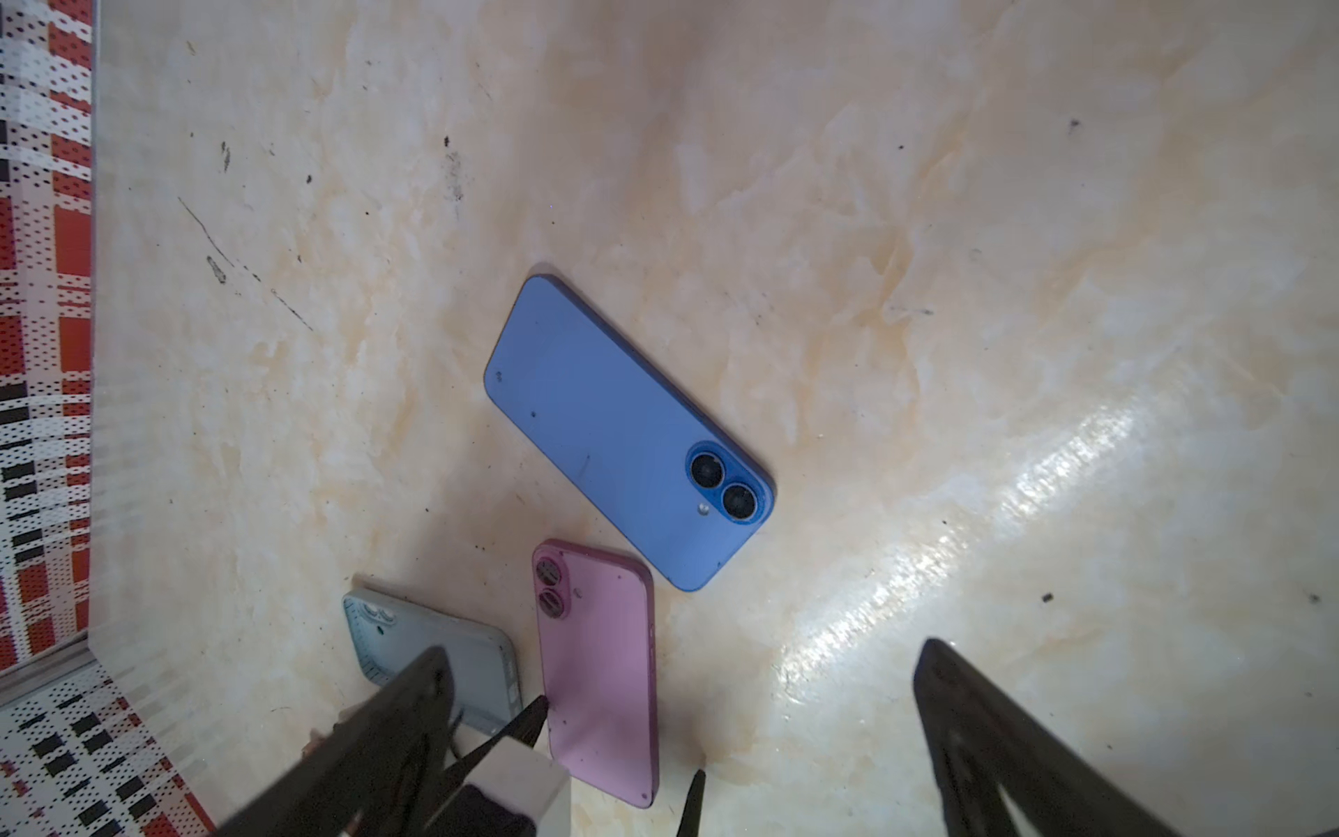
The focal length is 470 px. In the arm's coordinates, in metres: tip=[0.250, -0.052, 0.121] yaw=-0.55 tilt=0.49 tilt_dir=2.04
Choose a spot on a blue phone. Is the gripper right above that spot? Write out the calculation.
Blue phone: at (671, 480)
Going straight down, the gripper lands at: (783, 483)
Error right in the image ≈ -0.047 m
Error up in the image ≈ -0.004 m
Image right, in the arm's axes = (cos(yaw), sin(yaw)) = (cos(-0.55), sin(-0.55)) = (0.853, -0.523)
Image up, in the arm's axes = (-sin(yaw), cos(yaw)) = (0.523, 0.853)
Move = error right · image right + error up · image up = -0.047 · (0.853, -0.523) + (-0.004) · (0.523, 0.853) = (-0.042, 0.021) m
Target = tip + move = (0.250, -0.052) + (-0.042, 0.021) = (0.208, -0.031) m
Length of the move = √((-0.042)² + 0.021²) = 0.047 m
Lined up (within 0.02 m)? 0.047 ≥ 0.02, so no
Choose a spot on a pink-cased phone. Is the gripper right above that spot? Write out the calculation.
Pink-cased phone: at (593, 588)
Going straight down, the gripper lands at: (783, 483)
Error right in the image ≈ -0.093 m
Error up in the image ≈ -0.066 m
Image right, in the arm's axes = (cos(yaw), sin(yaw)) = (cos(-0.55), sin(-0.55)) = (0.853, -0.523)
Image up, in the arm's axes = (-sin(yaw), cos(yaw)) = (0.523, 0.853)
Move = error right · image right + error up · image up = -0.093 · (0.853, -0.523) + (-0.066) · (0.523, 0.853) = (-0.114, -0.008) m
Target = tip + move = (0.250, -0.052) + (-0.114, -0.008) = (0.136, -0.060) m
Length of the move = √((-0.114)² + (-0.008)²) = 0.114 m
Lined up (within 0.02 m)? 0.114 ≥ 0.02, so no
